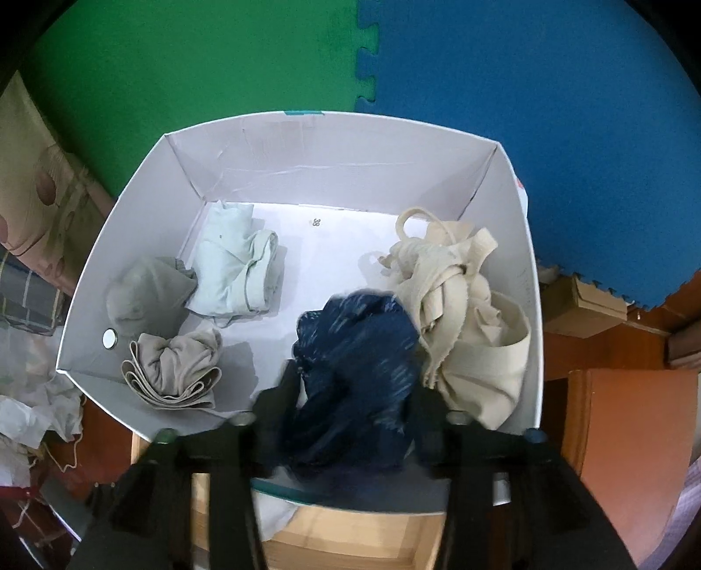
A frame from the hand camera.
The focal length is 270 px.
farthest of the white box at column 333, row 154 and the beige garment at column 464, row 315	white box
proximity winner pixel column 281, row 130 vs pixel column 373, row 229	pixel column 281, row 130
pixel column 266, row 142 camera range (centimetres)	19.3
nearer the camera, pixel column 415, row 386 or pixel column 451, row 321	pixel column 415, row 386
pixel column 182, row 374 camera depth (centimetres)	13.4
